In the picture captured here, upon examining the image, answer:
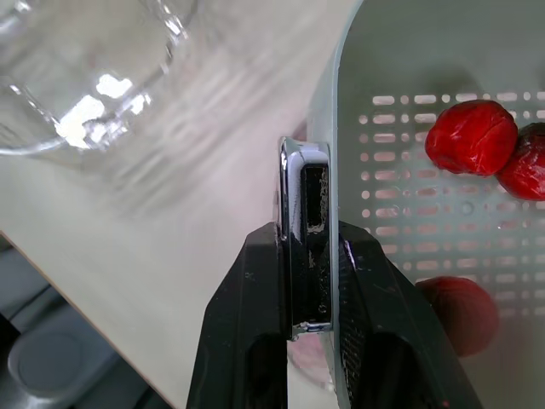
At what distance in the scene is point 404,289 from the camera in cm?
6.3

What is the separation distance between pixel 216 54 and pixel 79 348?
32.9 centimetres

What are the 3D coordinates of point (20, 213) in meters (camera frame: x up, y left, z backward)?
(-0.006, 0.174, -0.228)

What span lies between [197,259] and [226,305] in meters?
0.18

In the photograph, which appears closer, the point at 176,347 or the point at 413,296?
the point at 413,296

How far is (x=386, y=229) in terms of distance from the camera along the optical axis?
0.14m

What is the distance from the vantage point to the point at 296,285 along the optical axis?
74 millimetres

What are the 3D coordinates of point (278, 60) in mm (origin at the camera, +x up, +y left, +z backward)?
(107, -4, -246)

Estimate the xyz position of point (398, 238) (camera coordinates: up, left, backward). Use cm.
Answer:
(-1.4, -5.3, -14.0)

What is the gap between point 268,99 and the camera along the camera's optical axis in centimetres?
24.4

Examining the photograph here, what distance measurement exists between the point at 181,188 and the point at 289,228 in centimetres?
17.7

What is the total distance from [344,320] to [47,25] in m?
0.29

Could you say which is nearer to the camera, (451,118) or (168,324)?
(451,118)

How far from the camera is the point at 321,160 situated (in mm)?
73

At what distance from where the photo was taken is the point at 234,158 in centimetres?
24.0

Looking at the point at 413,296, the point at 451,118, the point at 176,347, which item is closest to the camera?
the point at 413,296

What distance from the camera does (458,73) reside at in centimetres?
13.4

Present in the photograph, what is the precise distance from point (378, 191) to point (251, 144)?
0.12m

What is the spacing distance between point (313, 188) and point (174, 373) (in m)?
0.21

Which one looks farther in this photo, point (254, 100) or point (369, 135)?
point (254, 100)

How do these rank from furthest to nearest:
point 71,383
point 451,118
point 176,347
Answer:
point 71,383 > point 176,347 > point 451,118

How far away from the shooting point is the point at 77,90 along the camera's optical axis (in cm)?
23.5

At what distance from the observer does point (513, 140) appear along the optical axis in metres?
0.13
